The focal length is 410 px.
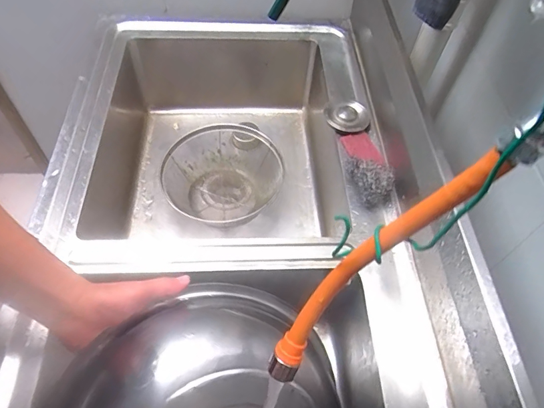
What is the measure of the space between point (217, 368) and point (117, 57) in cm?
64.0

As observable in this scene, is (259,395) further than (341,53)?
No

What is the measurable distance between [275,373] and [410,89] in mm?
499

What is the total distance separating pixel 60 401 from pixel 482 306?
1.734 ft

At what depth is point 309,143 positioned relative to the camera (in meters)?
1.025

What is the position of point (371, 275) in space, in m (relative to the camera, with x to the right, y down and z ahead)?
(0.143, 0.102, 0.589)

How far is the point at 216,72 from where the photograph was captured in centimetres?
97.2

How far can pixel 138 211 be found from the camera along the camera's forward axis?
0.860 meters

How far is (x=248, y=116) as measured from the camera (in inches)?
41.29

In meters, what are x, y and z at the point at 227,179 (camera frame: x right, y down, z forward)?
(-0.099, -0.054, 0.915)

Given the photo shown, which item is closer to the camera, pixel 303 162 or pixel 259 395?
pixel 259 395

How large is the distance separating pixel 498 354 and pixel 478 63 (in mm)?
515

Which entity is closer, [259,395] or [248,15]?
[259,395]

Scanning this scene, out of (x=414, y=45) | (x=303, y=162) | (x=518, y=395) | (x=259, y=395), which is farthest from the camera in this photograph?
(x=303, y=162)

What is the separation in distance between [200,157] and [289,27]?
344mm

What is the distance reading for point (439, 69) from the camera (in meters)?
0.801

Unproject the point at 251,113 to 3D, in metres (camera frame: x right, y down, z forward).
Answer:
(-0.052, -0.230, 1.043)

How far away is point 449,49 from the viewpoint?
75.0cm

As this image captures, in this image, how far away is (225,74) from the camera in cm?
97.7

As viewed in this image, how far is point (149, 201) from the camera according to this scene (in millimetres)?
876

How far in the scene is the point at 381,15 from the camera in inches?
31.05

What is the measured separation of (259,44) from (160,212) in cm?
43.5

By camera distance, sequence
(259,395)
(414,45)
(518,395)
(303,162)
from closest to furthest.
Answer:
(518,395) → (259,395) → (414,45) → (303,162)
